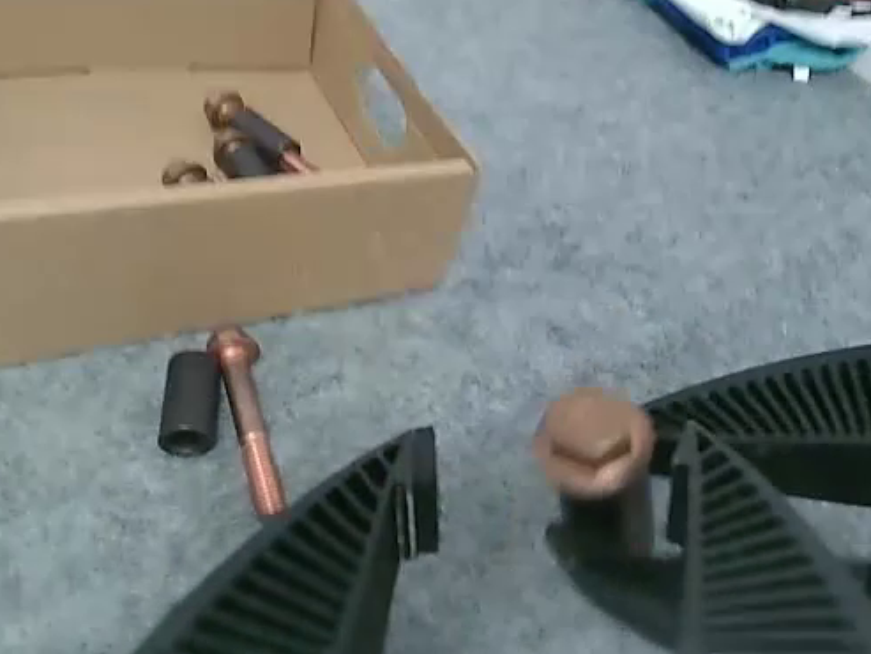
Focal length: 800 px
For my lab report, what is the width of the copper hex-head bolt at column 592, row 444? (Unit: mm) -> 18
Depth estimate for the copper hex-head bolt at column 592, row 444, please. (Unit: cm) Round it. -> 13
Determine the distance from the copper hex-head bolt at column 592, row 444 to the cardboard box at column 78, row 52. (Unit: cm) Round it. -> 37
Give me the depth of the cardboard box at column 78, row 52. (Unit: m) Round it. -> 0.39
